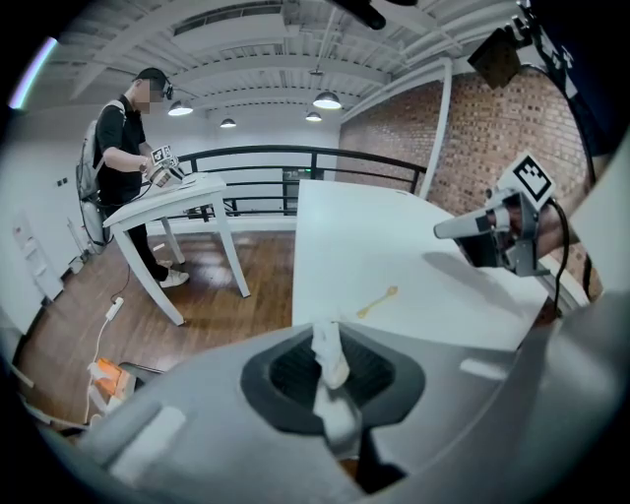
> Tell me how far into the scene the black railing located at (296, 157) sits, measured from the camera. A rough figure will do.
Roughly 482 cm from the viewpoint.
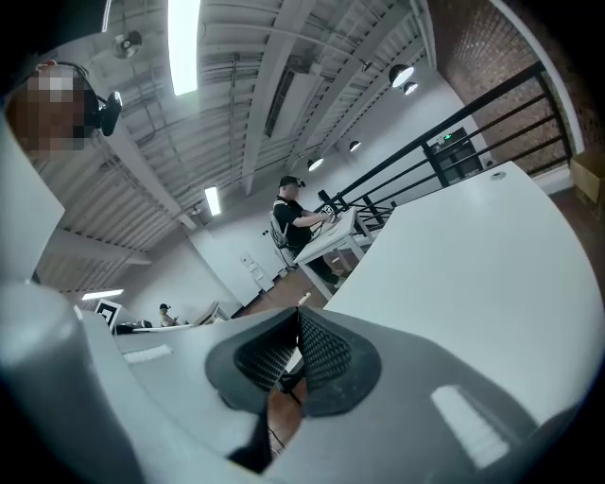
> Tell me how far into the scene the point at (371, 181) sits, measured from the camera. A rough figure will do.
Roughly 490 cm from the viewpoint.
